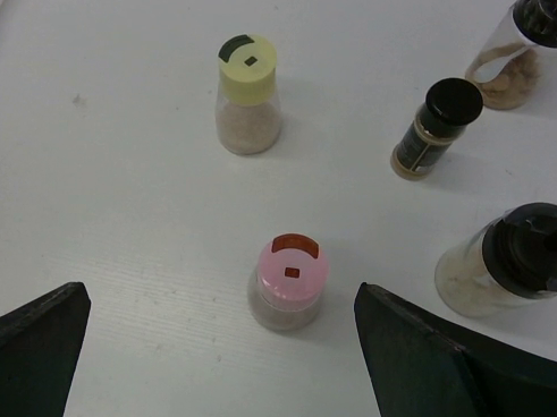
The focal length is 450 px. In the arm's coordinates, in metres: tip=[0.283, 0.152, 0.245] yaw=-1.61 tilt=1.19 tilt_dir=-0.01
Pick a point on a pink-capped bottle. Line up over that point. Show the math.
Pink-capped bottle: at (288, 277)
Spot straight below the gripper: (240, 348)
Gap right in the image ≈ 0.035 m
Gap up in the image ≈ 0.037 m
Image right, in the arm's axes = (cos(yaw), sin(yaw)) = (cos(-1.61), sin(-1.61)) = (-0.039, -0.999)
Image up, in the arm's axes = (-sin(yaw), cos(yaw)) = (0.999, -0.039)
Move = gap right × image right + gap up × image up = 0.035 × (-0.039, -0.999) + 0.037 × (0.999, -0.039) = (0.036, -0.036) m
New position = tip + move = (0.283, 0.152) + (0.036, -0.036) = (0.319, 0.116) m
Distance to move = √(0.036² + (-0.036)²) = 0.051 m
Already lined up (within 0.02 m)? 0.051 ≥ 0.02, so no
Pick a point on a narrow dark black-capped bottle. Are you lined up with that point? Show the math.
Narrow dark black-capped bottle: at (453, 105)
Spot straight below the gripper: (240, 348)
Gap right in the image ≈ 0.163 m
Gap up in the image ≈ 0.166 m
Image right, in the arm's axes = (cos(yaw), sin(yaw)) = (cos(-1.61), sin(-1.61)) = (-0.039, -0.999)
Image up, in the arm's axes = (-sin(yaw), cos(yaw)) = (0.999, -0.039)
Move = gap right × image right + gap up × image up = 0.163 × (-0.039, -0.999) + 0.166 × (0.999, -0.039) = (0.159, -0.169) m
New position = tip + move = (0.283, 0.152) + (0.159, -0.169) = (0.442, -0.017) m
Distance to move = √(0.159² + (-0.169)²) = 0.232 m
Lined up (within 0.02 m)? 0.232 ≥ 0.02, so no
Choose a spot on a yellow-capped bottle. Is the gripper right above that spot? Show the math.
Yellow-capped bottle: at (249, 117)
Spot straight below the gripper: (240, 348)
Gap right in the image ≈ 0.012 m
Gap up in the image ≈ 0.189 m
Image right, in the arm's axes = (cos(yaw), sin(yaw)) = (cos(-1.61), sin(-1.61)) = (-0.039, -0.999)
Image up, in the arm's axes = (-sin(yaw), cos(yaw)) = (0.999, -0.039)
Move = gap right × image right + gap up × image up = 0.012 × (-0.039, -0.999) + 0.189 × (0.999, -0.039) = (0.188, -0.019) m
New position = tip + move = (0.283, 0.152) + (0.188, -0.019) = (0.471, 0.133) m
Distance to move = √(0.188² + (-0.019)²) = 0.189 m
Lined up (within 0.02 m)? 0.189 ≥ 0.02, so no
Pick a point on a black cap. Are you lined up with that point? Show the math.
Black cap: at (525, 265)
Spot straight below the gripper: (240, 348)
Gap right in the image ≈ 0.185 m
Gap up in the image ≈ 0.042 m
Image right, in the arm's axes = (cos(yaw), sin(yaw)) = (cos(-1.61), sin(-1.61)) = (-0.039, -0.999)
Image up, in the arm's axes = (-sin(yaw), cos(yaw)) = (0.999, -0.039)
Move = gap right × image right + gap up × image up = 0.185 × (-0.039, -0.999) + 0.042 × (0.999, -0.039) = (0.035, -0.186) m
New position = tip + move = (0.283, 0.152) + (0.035, -0.186) = (0.318, -0.034) m
Distance to move = √(0.035² + (-0.186)²) = 0.189 m
Lined up (within 0.02 m)? 0.189 ≥ 0.02, so no
